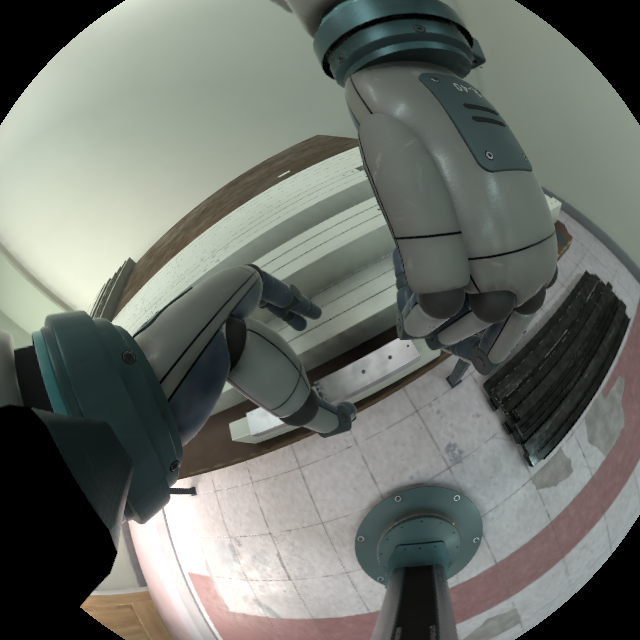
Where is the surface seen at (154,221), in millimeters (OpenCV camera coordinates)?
(-1051, -626, 1068)

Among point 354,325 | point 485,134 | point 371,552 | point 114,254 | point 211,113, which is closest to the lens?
point 485,134

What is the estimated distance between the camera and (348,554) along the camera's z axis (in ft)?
1.987

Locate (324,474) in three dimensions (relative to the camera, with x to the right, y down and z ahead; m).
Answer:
(0.021, 0.709, 0.868)

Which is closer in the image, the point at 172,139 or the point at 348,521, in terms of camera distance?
the point at 348,521

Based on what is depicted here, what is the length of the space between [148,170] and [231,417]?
144.4cm

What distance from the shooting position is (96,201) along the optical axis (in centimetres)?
75.5

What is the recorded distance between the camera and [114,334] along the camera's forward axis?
40 mm

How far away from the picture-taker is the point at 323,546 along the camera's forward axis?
2.164 feet

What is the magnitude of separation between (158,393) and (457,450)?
1.053m

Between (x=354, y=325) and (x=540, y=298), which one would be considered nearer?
(x=540, y=298)

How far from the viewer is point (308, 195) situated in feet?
1.009

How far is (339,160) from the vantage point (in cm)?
35.7

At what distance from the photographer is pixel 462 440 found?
726mm

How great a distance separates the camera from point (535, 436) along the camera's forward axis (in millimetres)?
505

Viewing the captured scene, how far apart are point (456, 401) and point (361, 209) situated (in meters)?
0.942

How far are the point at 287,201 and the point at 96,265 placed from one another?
67.33 inches

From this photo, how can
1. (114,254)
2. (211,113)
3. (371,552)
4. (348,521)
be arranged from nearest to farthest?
(371,552) < (348,521) < (211,113) < (114,254)

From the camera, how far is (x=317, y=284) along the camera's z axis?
0.242m

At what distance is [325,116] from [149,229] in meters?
1.320

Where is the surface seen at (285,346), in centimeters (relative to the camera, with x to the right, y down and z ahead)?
(-1.4, 1.1, 9.1)

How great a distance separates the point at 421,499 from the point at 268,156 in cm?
189.6

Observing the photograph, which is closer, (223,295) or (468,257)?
(468,257)
